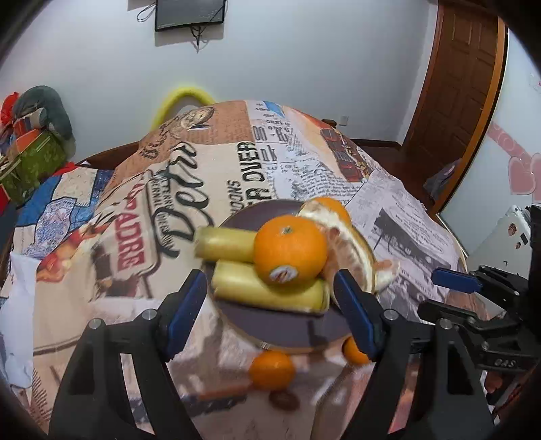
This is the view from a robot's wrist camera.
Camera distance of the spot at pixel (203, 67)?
97.3 centimeters
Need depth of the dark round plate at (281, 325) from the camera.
17.7 centimeters
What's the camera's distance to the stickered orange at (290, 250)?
14.9 centimeters
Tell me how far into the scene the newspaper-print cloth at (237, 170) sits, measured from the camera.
37.6 centimeters
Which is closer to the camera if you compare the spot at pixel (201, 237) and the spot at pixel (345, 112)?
The spot at pixel (201, 237)
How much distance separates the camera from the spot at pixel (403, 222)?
31.6 centimeters
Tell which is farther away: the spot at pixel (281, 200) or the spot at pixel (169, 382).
The spot at pixel (281, 200)
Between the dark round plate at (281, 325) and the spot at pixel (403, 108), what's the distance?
235.6 centimeters
